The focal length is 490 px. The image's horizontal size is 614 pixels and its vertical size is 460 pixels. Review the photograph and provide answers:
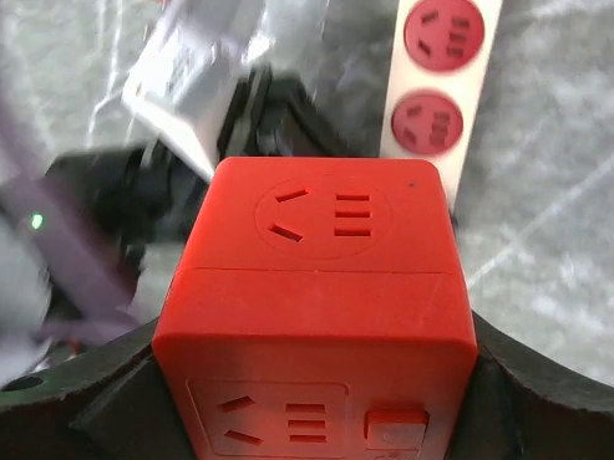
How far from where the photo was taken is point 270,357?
9.1cm

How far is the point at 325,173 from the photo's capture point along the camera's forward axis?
0.403 ft

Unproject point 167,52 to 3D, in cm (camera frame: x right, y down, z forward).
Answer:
(-5.0, -6.4, 18.1)

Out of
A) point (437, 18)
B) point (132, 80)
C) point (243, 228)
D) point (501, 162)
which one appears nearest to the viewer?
point (243, 228)

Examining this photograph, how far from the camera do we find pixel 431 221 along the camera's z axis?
0.358 ft

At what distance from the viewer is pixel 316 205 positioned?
0.114 meters

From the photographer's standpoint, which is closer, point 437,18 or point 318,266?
point 318,266

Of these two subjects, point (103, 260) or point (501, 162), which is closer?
point (103, 260)

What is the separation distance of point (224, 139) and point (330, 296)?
5.42 inches

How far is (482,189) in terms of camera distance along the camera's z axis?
285mm

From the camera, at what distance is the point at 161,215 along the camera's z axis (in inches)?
9.73

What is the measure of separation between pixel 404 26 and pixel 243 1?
80 millimetres

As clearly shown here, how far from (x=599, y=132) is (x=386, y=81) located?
0.116 meters

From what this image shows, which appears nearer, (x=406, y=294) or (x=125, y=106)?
(x=406, y=294)

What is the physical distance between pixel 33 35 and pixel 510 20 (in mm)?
313

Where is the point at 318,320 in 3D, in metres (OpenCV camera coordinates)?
(0.002, 0.017, 0.091)

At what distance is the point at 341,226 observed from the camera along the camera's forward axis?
0.358 feet

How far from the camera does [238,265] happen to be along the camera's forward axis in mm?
102

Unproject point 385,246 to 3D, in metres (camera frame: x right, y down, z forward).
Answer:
(0.017, 0.004, 0.104)

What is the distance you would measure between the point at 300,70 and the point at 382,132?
66mm

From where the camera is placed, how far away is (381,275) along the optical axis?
98mm

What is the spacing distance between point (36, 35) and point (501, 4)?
307 millimetres

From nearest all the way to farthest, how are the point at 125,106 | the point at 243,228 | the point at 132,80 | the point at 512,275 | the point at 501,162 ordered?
the point at 243,228
the point at 132,80
the point at 501,162
the point at 512,275
the point at 125,106
